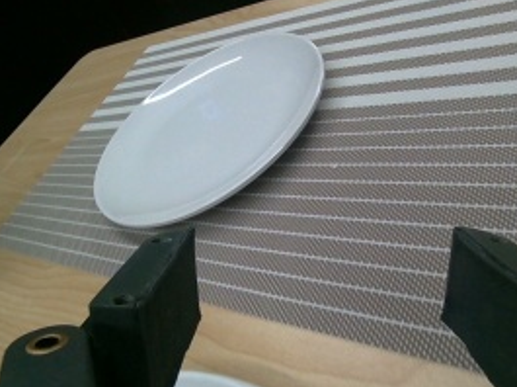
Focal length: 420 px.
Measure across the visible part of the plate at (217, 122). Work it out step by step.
Actual span ≈ 19.5 cm
Edge pixels: (99, 209), (318, 52)
Span in the image = √((318 - 99)² + (209 - 52)²) = 269 px
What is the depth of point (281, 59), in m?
0.331
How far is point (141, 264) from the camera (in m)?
0.084
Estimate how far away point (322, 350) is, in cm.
18.9
